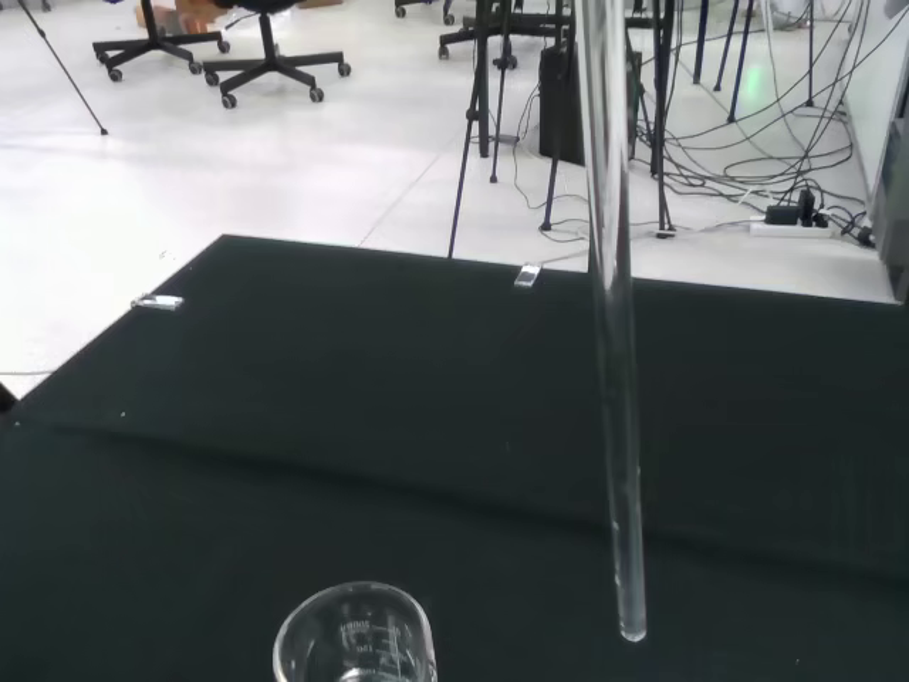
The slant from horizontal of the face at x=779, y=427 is 0°.
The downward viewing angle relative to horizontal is 33°.
